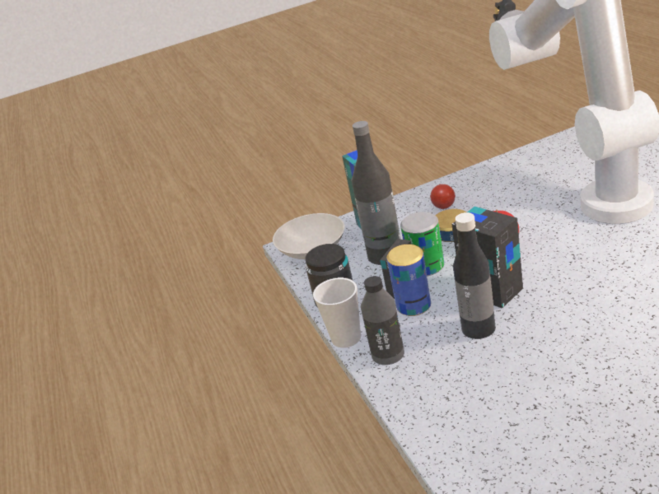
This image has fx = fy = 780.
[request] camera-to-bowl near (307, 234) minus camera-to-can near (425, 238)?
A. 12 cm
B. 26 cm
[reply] B.
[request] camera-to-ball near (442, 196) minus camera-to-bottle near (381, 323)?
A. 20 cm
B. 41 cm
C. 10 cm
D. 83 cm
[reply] B.
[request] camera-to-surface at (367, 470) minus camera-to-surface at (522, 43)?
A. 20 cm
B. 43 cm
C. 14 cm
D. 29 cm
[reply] D.
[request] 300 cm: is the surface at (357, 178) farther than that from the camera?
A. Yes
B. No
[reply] B.
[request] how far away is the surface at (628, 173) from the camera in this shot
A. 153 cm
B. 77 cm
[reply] A.
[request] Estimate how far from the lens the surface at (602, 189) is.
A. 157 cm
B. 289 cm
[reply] A.
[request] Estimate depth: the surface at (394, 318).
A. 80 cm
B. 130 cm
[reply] B.
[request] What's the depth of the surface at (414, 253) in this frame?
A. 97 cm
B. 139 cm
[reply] B.
